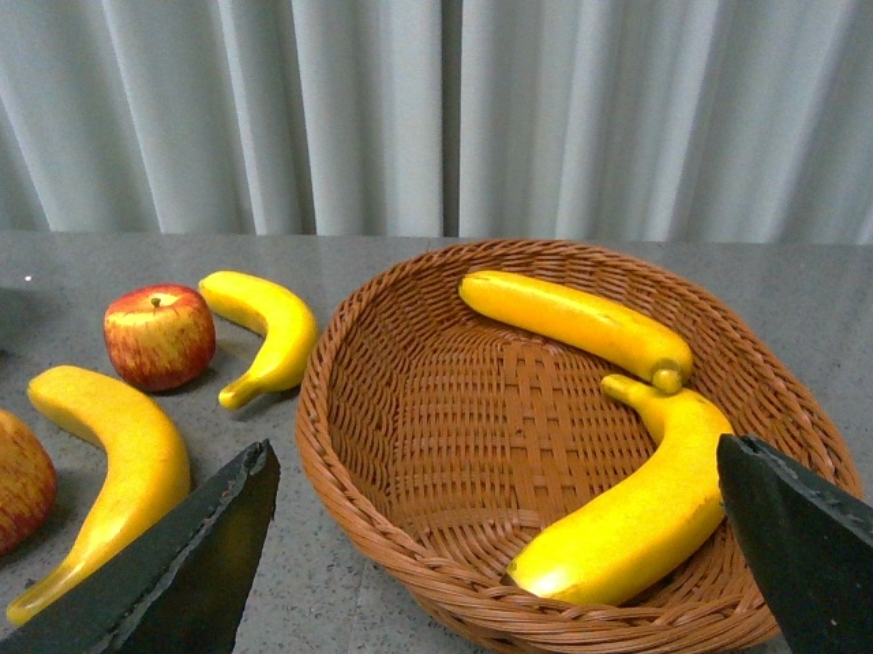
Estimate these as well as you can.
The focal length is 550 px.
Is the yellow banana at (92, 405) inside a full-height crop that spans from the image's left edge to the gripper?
yes

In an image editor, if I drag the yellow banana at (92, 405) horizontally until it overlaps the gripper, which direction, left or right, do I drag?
right

